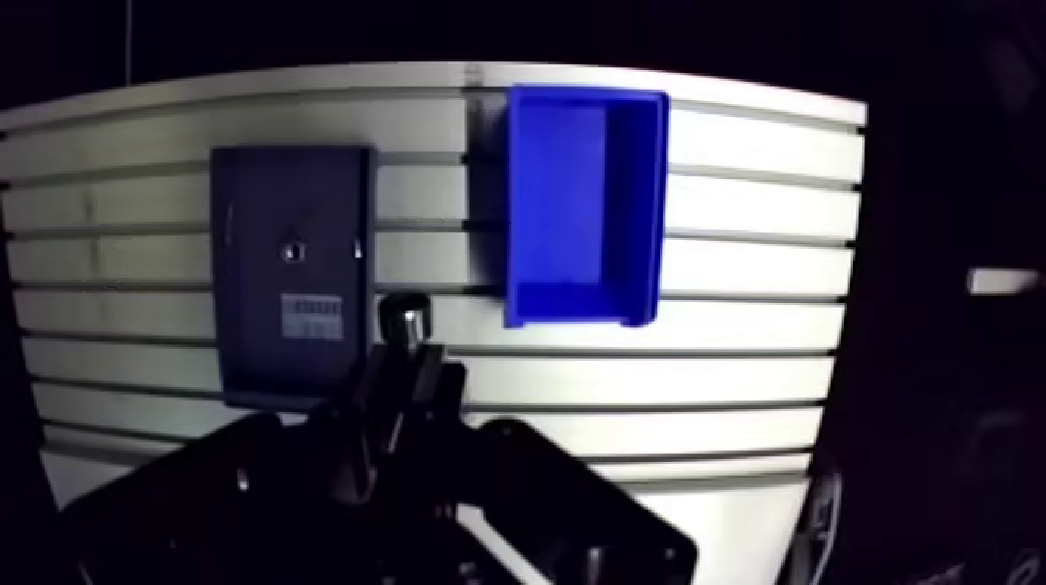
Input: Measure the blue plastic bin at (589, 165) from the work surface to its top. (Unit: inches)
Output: It stands 2.7 inches high.
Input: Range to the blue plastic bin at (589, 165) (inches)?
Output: 17.1 inches from the camera.
